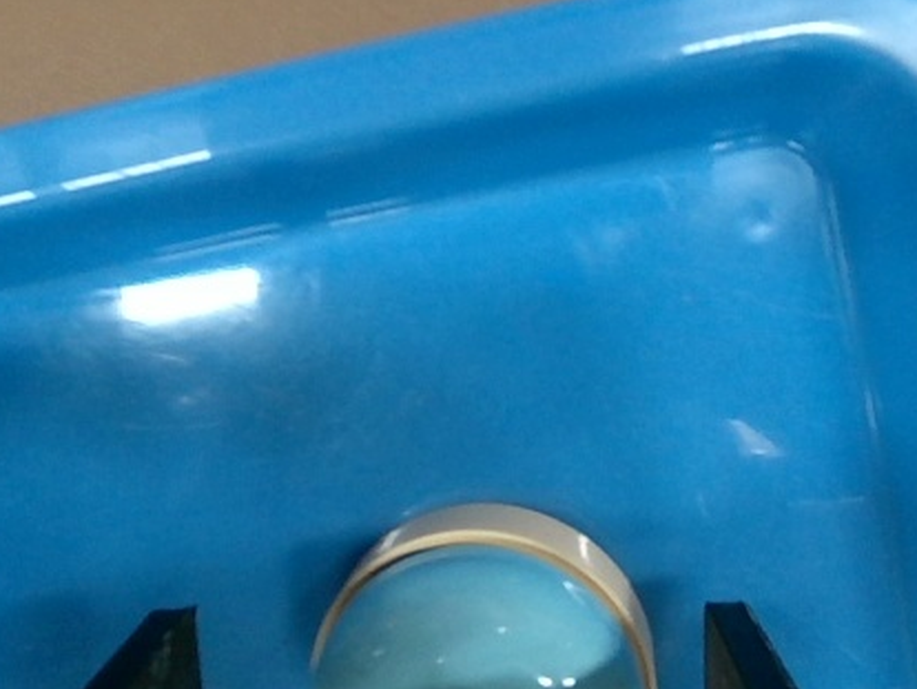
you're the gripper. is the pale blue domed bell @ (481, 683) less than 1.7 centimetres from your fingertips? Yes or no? No
